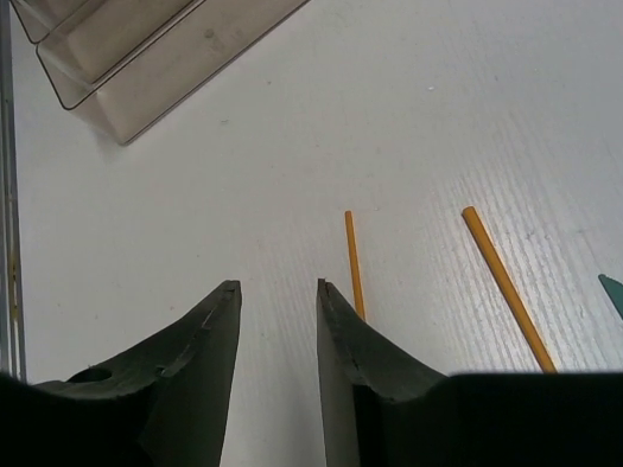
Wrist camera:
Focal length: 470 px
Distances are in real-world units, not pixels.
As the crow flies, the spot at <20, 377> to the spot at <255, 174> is 0.242 m.
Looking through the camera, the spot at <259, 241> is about 0.320 m away.
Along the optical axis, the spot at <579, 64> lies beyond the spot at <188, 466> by 0.209 m.
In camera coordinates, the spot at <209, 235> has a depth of 0.333 m.
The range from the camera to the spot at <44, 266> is 0.370 m.
